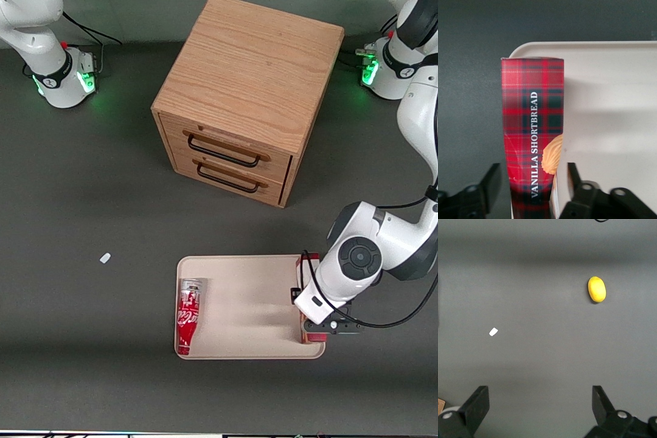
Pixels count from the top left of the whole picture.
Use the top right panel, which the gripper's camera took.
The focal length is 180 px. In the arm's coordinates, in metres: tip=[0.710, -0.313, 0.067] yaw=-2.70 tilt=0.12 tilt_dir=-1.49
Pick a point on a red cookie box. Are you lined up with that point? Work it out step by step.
Red cookie box: pixel (532, 132)
Spot straight below the gripper: (532, 168)
Error right in the picture ~ 0.002 m
Error up in the picture ~ 0.042 m
Picture right, in the arm's axes = (cos(yaw), sin(yaw)) = (cos(-2.70), sin(-2.70)) = (-0.904, -0.427)
Picture up, in the arm's axes = (-sin(yaw), cos(yaw)) = (0.427, -0.904)
Move = error right * picture right + error up * picture up = 0.002 * (-0.904, -0.427) + 0.042 * (0.427, -0.904) = (0.016, -0.039) m
Goal = tip + move = (0.710, -0.313) + (0.016, -0.039) = (0.726, -0.352) m
Distance to move = sqrt(0.016**2 + (-0.039)**2) = 0.042 m
Lined up (within 0.02 m)? 0.042 >= 0.02, so no
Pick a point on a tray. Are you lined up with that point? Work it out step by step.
Tray: pixel (626, 137)
Spot straight below the gripper: (532, 168)
Error right in the picture ~ 0.119 m
Error up in the picture ~ 0.015 m
Picture right, in the arm's axes = (cos(yaw), sin(yaw)) = (cos(-2.70), sin(-2.70)) = (-0.904, -0.427)
Picture up, in the arm's axes = (-sin(yaw), cos(yaw)) = (0.427, -0.904)
Move = error right * picture right + error up * picture up = 0.119 * (-0.904, -0.427) + 0.015 * (0.427, -0.904) = (-0.101, -0.064) m
Goal = tip + move = (0.710, -0.313) + (-0.101, -0.064) = (0.609, -0.377) m
Distance to move = sqrt((-0.101)**2 + (-0.064)**2) = 0.120 m
Lined up (within 0.02 m)? 0.120 >= 0.02, so no
